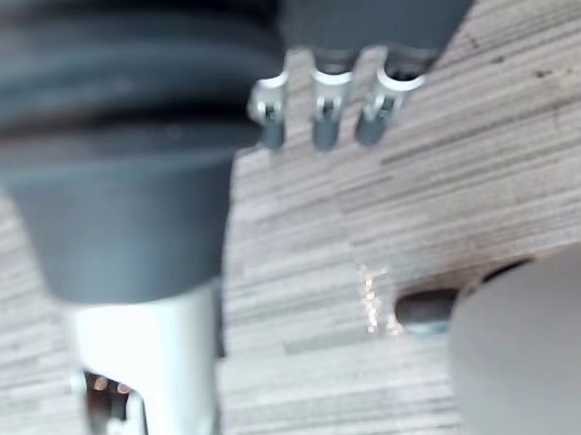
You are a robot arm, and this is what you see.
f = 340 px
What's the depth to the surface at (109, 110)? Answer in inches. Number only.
1.8
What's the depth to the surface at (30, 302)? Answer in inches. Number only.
31.3
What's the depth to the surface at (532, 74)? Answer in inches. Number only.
20.9
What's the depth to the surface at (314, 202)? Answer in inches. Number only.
24.2
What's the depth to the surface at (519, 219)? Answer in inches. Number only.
19.8
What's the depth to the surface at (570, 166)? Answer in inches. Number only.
19.5
